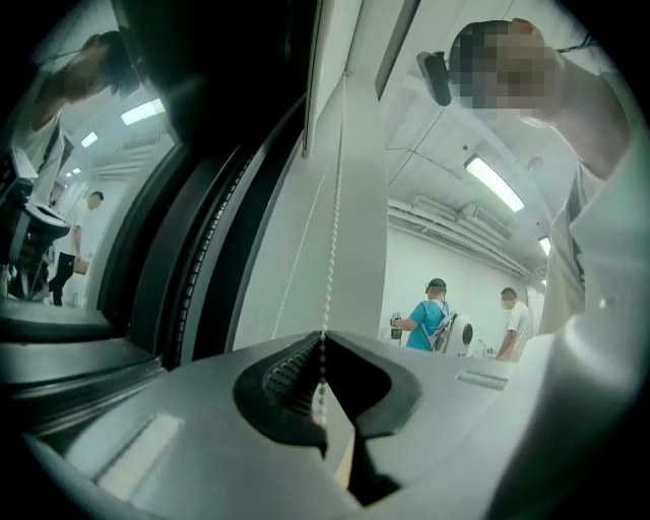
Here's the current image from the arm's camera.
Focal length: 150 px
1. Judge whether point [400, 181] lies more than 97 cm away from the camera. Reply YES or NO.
YES
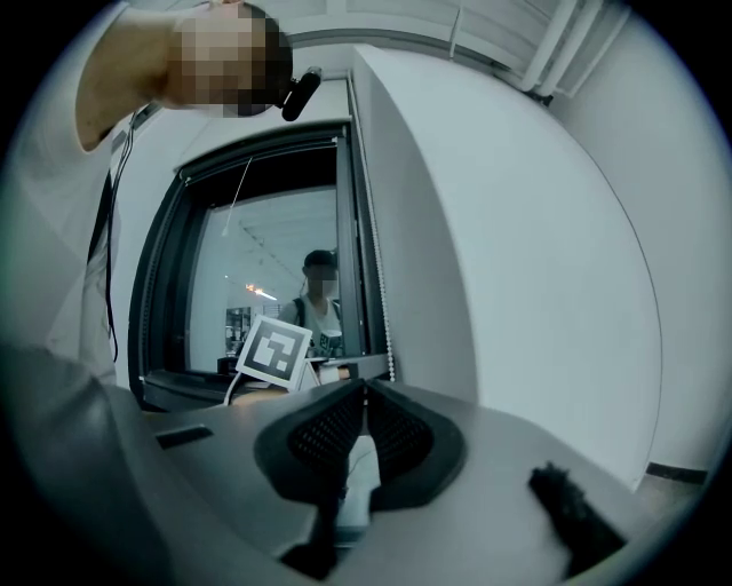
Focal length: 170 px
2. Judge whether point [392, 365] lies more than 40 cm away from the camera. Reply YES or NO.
NO
